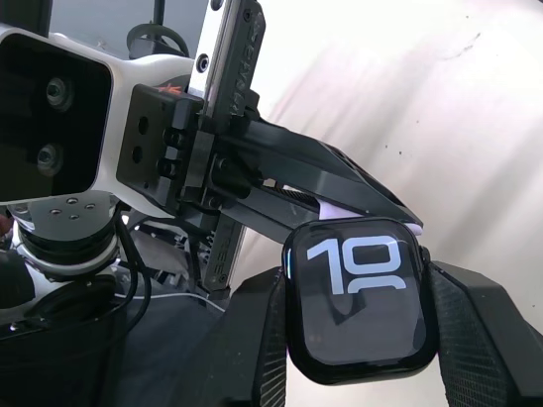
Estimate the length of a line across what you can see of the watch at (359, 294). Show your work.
Physical size ~ 4.0 cm
Edges: (354, 219), (365, 381)
Size in the image = sqrt((365 - 354)**2 + (381 - 219)**2) = 162 px
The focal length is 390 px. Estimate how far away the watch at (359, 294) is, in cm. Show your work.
Distance from the camera = focal length * physical size / size in the image = 390 * 4.0 / 162 = 9.6 cm
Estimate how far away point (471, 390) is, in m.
0.07
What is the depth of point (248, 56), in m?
0.13
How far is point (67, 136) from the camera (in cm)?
11.3
